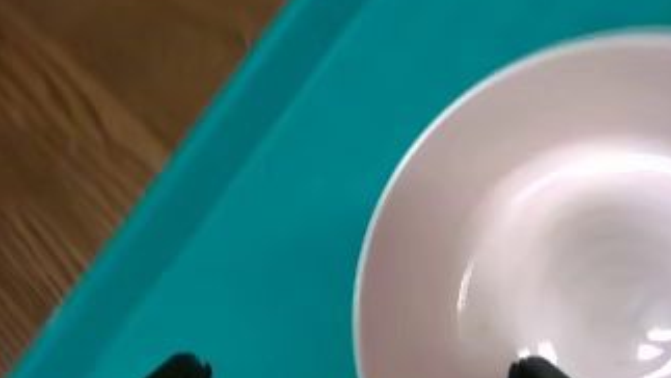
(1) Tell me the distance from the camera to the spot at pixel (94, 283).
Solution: 0.215 meters
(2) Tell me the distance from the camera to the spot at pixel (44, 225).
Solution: 0.244 meters
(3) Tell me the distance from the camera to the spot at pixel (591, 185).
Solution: 0.168 meters
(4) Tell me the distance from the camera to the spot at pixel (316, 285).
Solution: 0.205 meters
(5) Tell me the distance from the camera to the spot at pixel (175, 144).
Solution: 0.233 meters
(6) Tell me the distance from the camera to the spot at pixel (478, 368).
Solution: 0.168 meters
